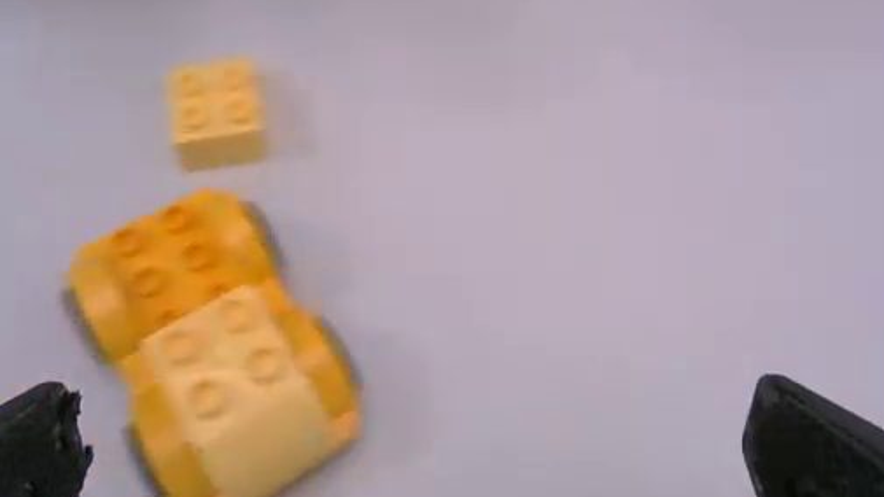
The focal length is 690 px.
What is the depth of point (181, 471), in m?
0.175
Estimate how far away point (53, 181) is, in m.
0.253
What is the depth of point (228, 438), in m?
0.173
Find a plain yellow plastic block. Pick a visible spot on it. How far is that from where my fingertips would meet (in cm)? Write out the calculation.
Where the fingertips would meet: at (413, 419), depth ≈ 9.5 cm
Plain yellow plastic block: at (217, 125), depth ≈ 24.8 cm
Ahead = object depth - fingertip depth = 24.8 - 9.5 = 15.3 cm
Right of the fingertips ≈ -6.9 cm
Down from the fingertips ≈ -5.0 cm
Distance = sqrt(ahead^2 + right^2 + down^2) = sqrt(15.3^2 + (-6.9)^2 + (-5.0)^2) = 17.5 cm
